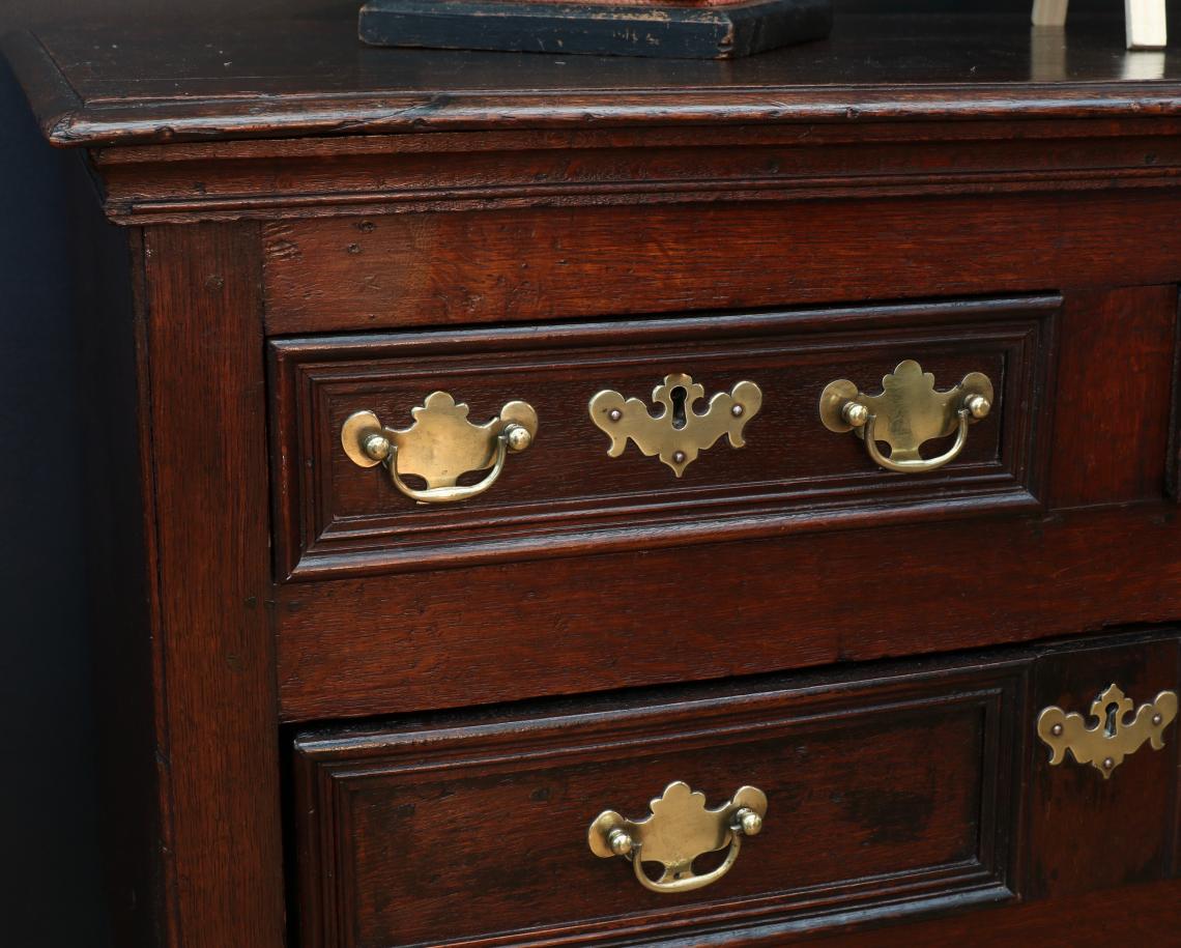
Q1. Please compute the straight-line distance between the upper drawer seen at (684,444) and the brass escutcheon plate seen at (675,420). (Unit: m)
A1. About 0.013 meters.

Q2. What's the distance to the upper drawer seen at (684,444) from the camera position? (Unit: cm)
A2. About 121.0 centimeters from the camera.

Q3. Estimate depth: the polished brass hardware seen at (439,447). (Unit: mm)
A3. It's about 1173 millimeters away.

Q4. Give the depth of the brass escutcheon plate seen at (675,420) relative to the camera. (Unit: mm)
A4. 1211 millimeters from the camera.

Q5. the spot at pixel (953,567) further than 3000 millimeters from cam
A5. nope

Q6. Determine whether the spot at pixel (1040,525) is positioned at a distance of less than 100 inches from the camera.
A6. yep

